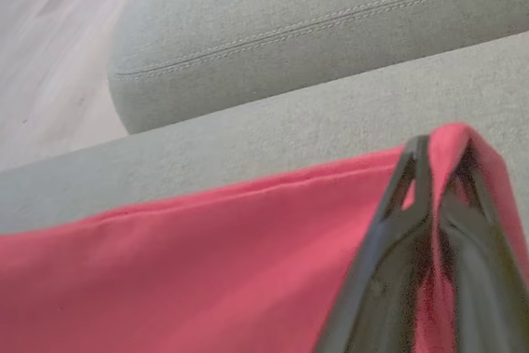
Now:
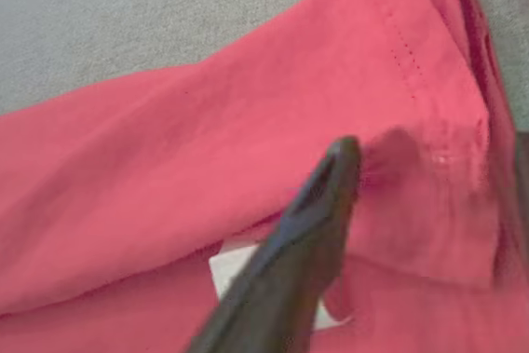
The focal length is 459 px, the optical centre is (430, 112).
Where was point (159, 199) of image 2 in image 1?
out of view
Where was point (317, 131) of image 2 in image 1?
out of view
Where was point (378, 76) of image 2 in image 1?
out of view
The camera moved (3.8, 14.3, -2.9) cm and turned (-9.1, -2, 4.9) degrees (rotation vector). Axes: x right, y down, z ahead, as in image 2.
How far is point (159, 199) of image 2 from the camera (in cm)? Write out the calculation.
In image 1: out of view, so can't triangulate
Estimated depth ≈ 13.3 cm
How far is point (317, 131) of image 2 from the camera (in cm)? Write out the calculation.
In image 1: out of view, so can't triangulate
Estimated depth ≈ 12.8 cm
